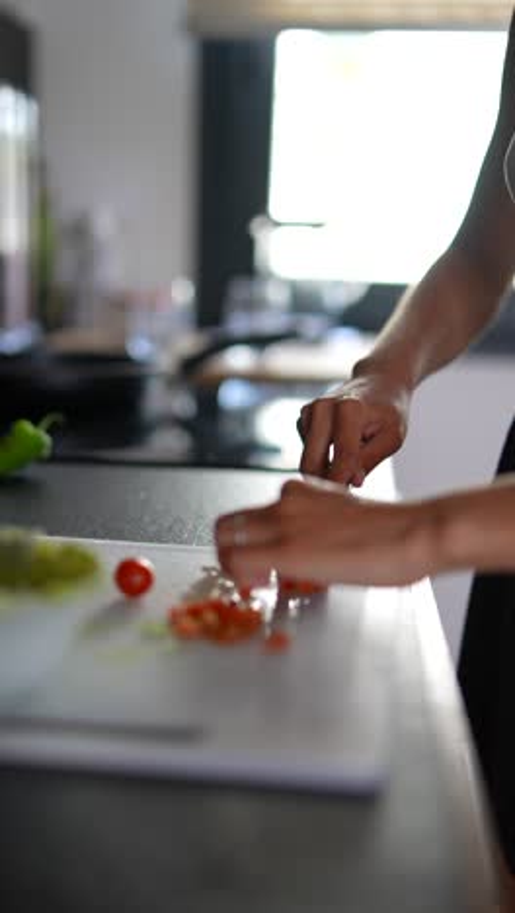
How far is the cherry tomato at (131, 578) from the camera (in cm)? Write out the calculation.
Endpoints: (134, 557), (134, 599)
True span ~ 2.6 cm
Apparent span = 599 - 557 = 42 px
Focal length ~ 1150 px
Depth = focal length * true span / apparent span = 1150 * 2.6 / 42 = 71.2 cm
